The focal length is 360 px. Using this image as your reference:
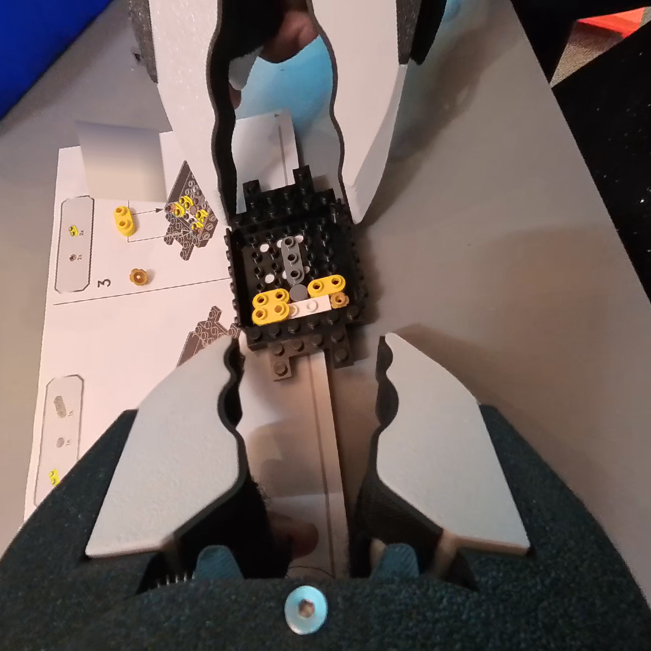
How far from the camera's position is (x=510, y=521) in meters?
0.063

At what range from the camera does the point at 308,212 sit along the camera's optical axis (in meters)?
0.164

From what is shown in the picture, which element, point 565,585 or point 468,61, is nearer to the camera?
point 565,585

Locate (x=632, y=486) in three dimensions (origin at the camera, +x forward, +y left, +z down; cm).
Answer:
(12.9, -11.0, 5.8)

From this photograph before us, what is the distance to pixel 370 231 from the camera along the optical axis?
17.5 cm

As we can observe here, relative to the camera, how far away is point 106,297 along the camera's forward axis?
0.546 ft

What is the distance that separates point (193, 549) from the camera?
6.0cm

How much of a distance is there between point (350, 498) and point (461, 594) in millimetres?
86

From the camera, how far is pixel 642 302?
0.156 metres

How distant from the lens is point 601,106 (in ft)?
0.687

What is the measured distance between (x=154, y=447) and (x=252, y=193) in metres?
0.129

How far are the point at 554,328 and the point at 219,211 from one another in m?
0.152

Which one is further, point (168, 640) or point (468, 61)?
point (468, 61)

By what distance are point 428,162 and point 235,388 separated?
0.498 feet

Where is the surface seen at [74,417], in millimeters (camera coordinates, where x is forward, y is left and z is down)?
(145, 110, 40)

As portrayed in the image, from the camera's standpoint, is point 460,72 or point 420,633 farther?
point 460,72

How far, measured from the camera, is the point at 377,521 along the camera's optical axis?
7.1 cm

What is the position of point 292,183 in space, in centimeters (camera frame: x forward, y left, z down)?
(18.4, 1.8, -6.9)

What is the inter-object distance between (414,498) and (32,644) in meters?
0.064

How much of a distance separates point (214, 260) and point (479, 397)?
0.431ft

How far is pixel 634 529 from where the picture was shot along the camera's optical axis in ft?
0.406
